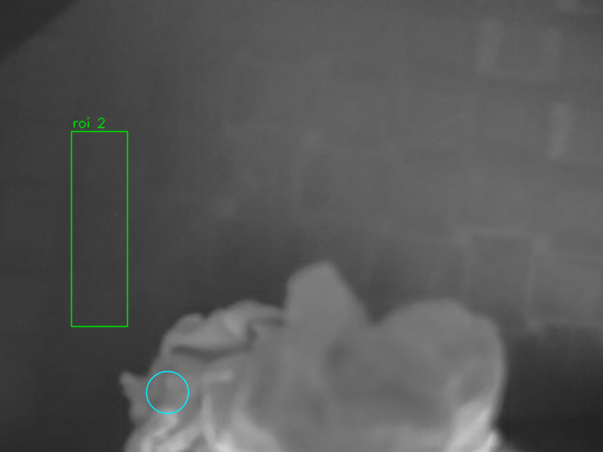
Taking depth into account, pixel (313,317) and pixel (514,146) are 1 inch apart.
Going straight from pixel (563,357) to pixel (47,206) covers 2 inches.
